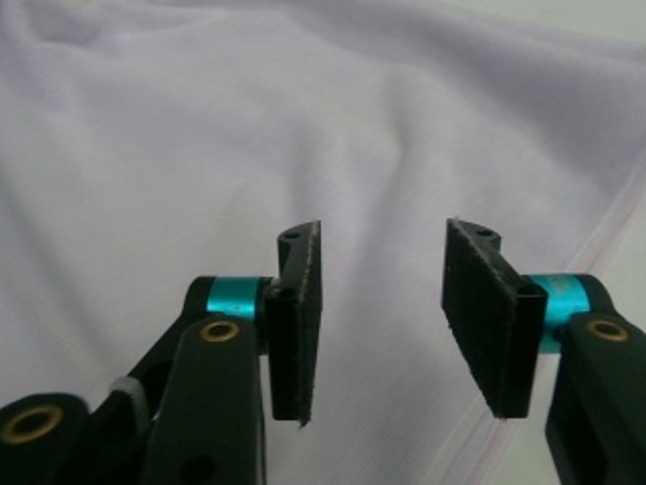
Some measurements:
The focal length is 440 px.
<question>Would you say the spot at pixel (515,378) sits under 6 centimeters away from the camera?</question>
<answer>nope</answer>
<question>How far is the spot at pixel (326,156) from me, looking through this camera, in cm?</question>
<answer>About 22.0 centimeters.</answer>
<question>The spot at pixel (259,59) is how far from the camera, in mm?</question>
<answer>It's 279 millimeters away.</answer>
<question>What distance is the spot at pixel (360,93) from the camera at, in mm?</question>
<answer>I'd estimate 248 millimeters.</answer>
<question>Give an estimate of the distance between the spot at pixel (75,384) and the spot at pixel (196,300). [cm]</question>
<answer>About 11.4 centimeters apart.</answer>
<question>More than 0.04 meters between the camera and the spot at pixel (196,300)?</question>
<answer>yep</answer>
